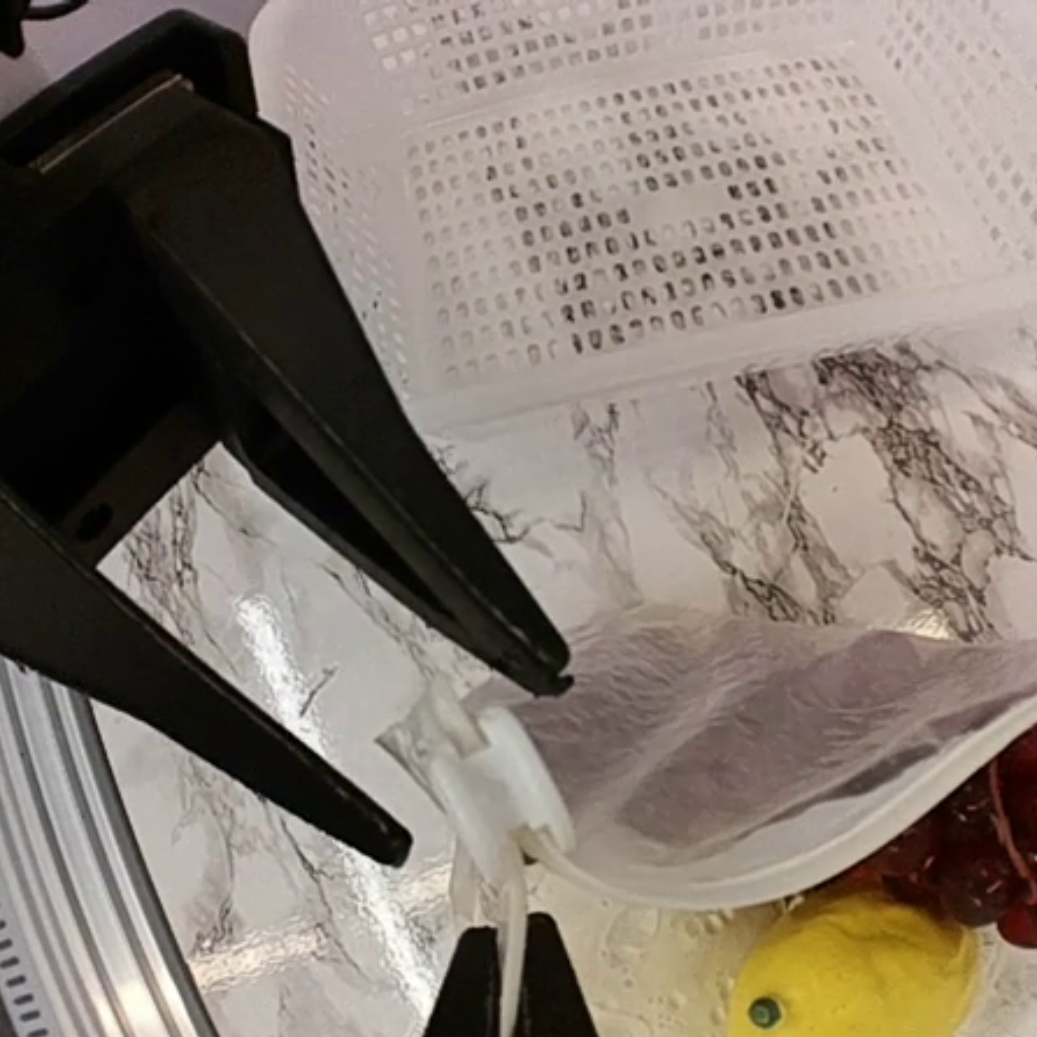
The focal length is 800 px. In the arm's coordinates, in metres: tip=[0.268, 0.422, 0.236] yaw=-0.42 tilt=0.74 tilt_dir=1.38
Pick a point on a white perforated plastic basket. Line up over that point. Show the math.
White perforated plastic basket: at (591, 196)
Spot straight below the gripper: (602, 824)
Offset right in the image ~ 0.013 m
Offset up in the image ~ 0.292 m
Image right, in the arm's axes = (cos(yaw), sin(yaw)) = (cos(-0.42), sin(-0.42)) = (0.913, -0.408)
Image up, in the arm's axes = (-sin(yaw), cos(yaw)) = (0.408, 0.913)
Move = offset right * image right + offset up * image up = 0.013 * (0.913, -0.408) + 0.292 * (0.408, 0.913) = (0.131, 0.261) m
Goal = tip + move = (0.268, 0.422) + (0.131, 0.261) = (0.399, 0.683) m
Distance to move = sqrt(0.131**2 + 0.261**2) = 0.292 m
Lined up before the move (within 0.02 m)? 0.292 >= 0.02, so no
